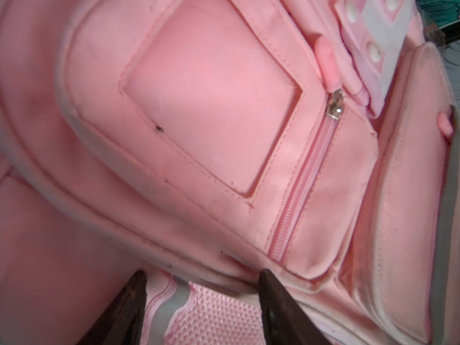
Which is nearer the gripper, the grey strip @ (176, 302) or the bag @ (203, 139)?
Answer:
grey strip
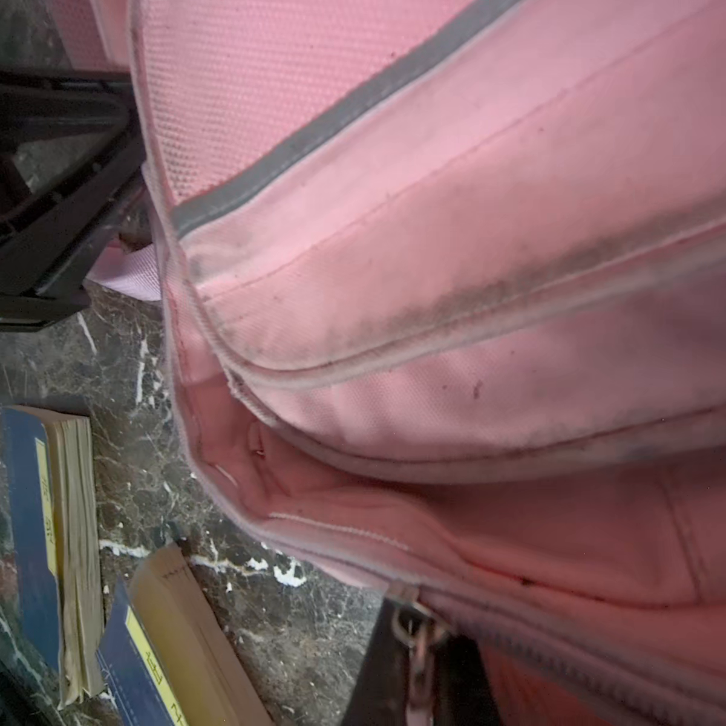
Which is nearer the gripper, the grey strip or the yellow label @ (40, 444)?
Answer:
grey strip
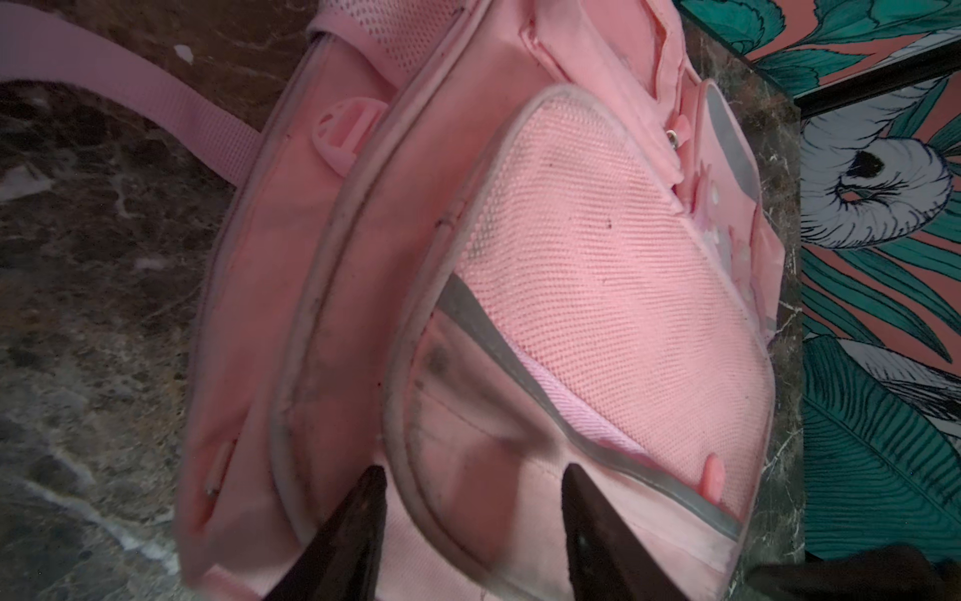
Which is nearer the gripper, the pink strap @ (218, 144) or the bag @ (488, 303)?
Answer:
bag
